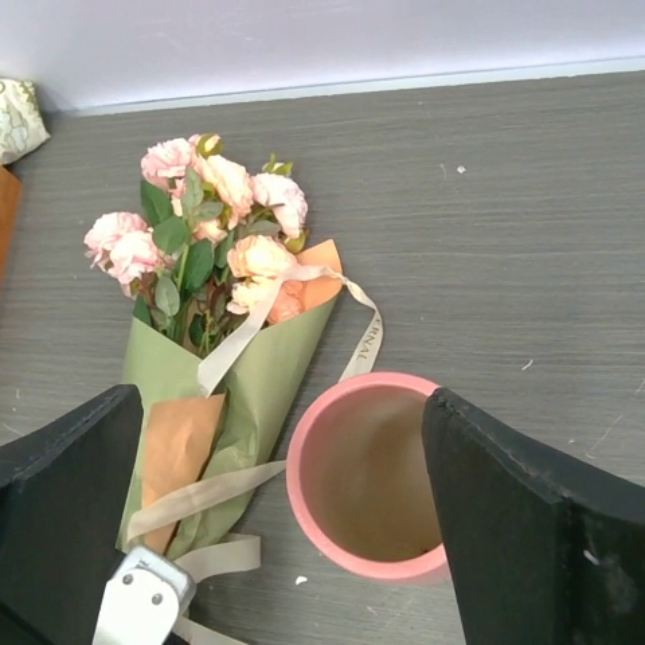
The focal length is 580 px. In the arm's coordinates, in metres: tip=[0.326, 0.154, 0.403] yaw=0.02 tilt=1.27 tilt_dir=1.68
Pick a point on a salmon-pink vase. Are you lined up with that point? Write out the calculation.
Salmon-pink vase: at (360, 497)
Going straight down, the gripper lands at: (371, 484)
Error right in the picture ≈ -0.005 m
Error up in the picture ≈ -0.007 m
Picture right, in the arm's axes = (cos(yaw), sin(yaw)) = (cos(0.02), sin(0.02)) = (1.000, 0.020)
Picture up, in the arm's axes = (-sin(yaw), cos(yaw)) = (-0.020, 1.000)
Move = error right × picture right + error up × picture up = -0.005 × (1.000, 0.020) + (-0.007) × (-0.020, 1.000) = (-0.005, -0.007) m
Target = tip + move = (0.326, 0.154) + (-0.005, -0.007) = (0.321, 0.147) m
Distance to move = √((-0.005)² + (-0.007)²) = 0.009 m
Lined up (within 0.02 m)? 0.009 < 0.02, so yes
